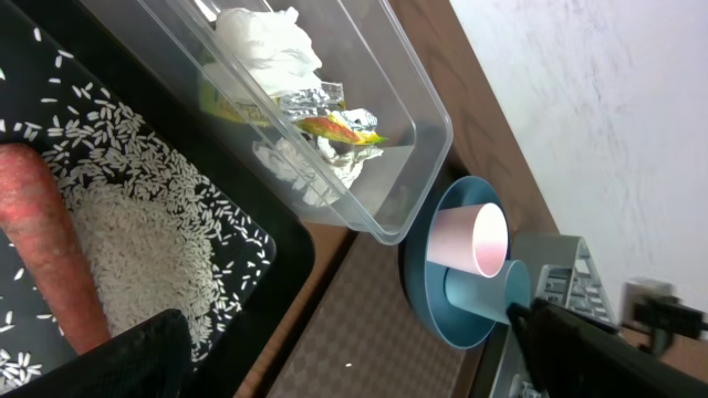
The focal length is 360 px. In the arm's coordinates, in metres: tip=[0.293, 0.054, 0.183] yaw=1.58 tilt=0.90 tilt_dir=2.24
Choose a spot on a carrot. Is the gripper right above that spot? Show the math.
Carrot: pixel (35, 221)
Spot straight below the gripper: (146, 260)
Error right in the image ≈ -0.056 m
Error up in the image ≈ 0.026 m
Image right, in the arm's axes = (cos(yaw), sin(yaw)) = (cos(1.58), sin(1.58)) = (-0.009, 1.000)
Image up, in the arm's axes = (-sin(yaw), cos(yaw)) = (-1.000, -0.009)
Move = error right × image right + error up × image up = -0.056 × (-0.009, 1.000) + 0.026 × (-1.000, -0.009) = (-0.025, -0.056) m
Goal = tip + move = (0.293, 0.054) + (-0.025, -0.056) = (0.268, -0.002) m
Distance to move = √((-0.025)² + (-0.056)²) = 0.061 m
Lined up (within 0.02 m)? 0.061 ≥ 0.02, so no
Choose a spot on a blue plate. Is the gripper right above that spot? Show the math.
Blue plate: pixel (462, 327)
Spot straight below the gripper: (146, 260)
Error right in the image ≈ 0.345 m
Error up in the image ≈ -0.107 m
Image right, in the arm's axes = (cos(yaw), sin(yaw)) = (cos(1.58), sin(1.58)) = (-0.009, 1.000)
Image up, in the arm's axes = (-sin(yaw), cos(yaw)) = (-1.000, -0.009)
Move = error right × image right + error up × image up = 0.345 × (-0.009, 1.000) + (-0.107) × (-1.000, -0.009) = (0.104, 0.346) m
Goal = tip + move = (0.293, 0.054) + (0.104, 0.346) = (0.397, 0.400) m
Distance to move = √(0.104² + 0.346²) = 0.361 m
Lined up (within 0.02 m)? 0.361 ≥ 0.02, so no
